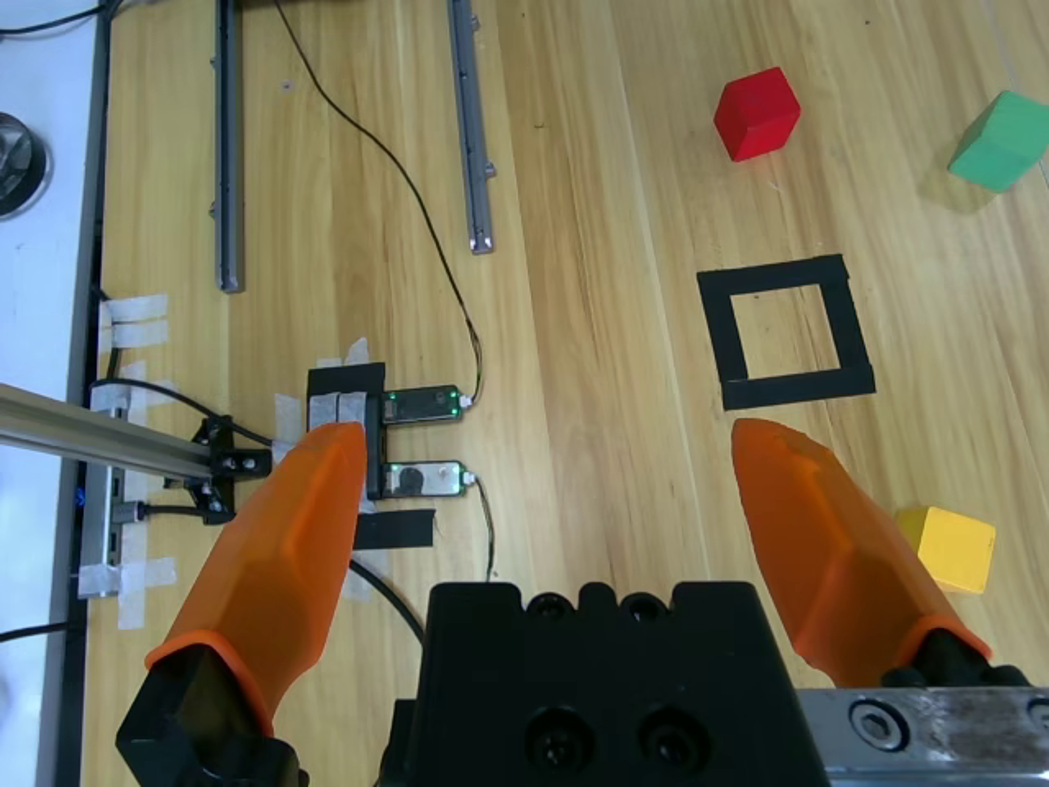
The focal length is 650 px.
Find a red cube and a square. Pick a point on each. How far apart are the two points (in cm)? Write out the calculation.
Red cube: pixel (759, 110), depth ≈ 43.6 cm
Square: pixel (854, 376), depth ≈ 43.2 cm
Difference in the image plane ≈ 19.2 cm
Depth difference = 43.6 − 43.2 = 0.4 cm
Straight-line distance = √(difference in the image plane² + depth difference²) = √(19.2² + 0.4²) = 19.2 cm
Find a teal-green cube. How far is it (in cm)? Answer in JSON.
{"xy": [1007, 140], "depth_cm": 42.1}
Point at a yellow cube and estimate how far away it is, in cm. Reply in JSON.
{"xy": [953, 541], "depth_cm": 36.6}
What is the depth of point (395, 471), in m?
0.427
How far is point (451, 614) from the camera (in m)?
0.078
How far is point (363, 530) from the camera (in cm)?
43.0
